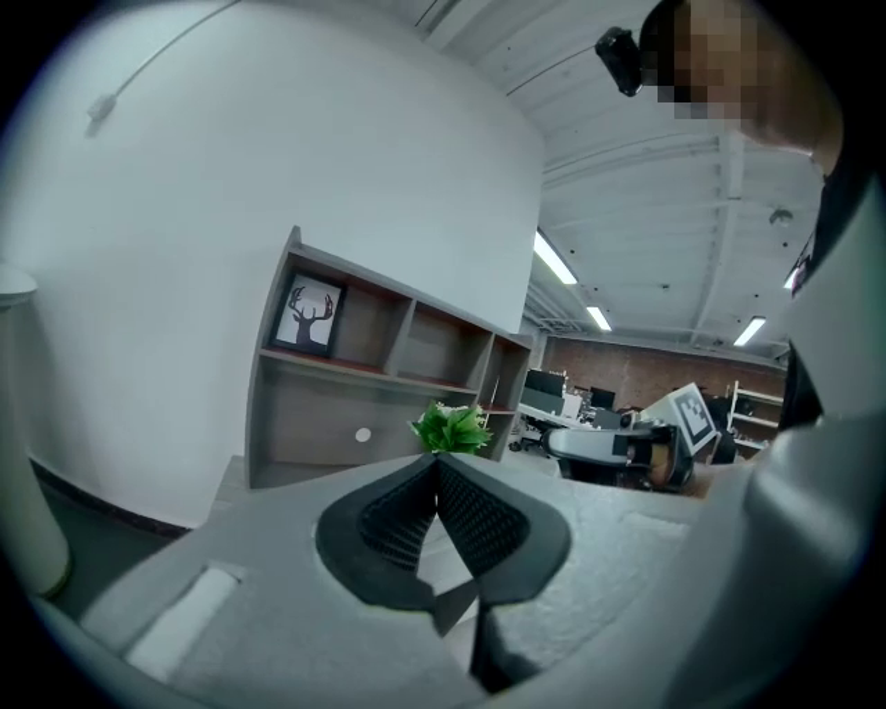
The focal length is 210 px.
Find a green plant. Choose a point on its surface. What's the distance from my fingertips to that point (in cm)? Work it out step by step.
Where the fingertips would meet: at (456, 447), depth ≈ 11.0 cm
Green plant: at (450, 427), depth ≈ 42.3 cm
Forward = object depth − fingertip depth = 42.3 − 11.0 = 31.3 cm
Right of the fingertips ≈ 1.0 cm
Down from the fingertips ≈ 10.5 cm
Straight-line distance = √(forward² + right² + down²) = √(31.3² + 1.0² + 10.5²) = 33.0 cm
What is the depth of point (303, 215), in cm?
44.8
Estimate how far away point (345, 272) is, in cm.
42.5
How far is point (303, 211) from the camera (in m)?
0.45
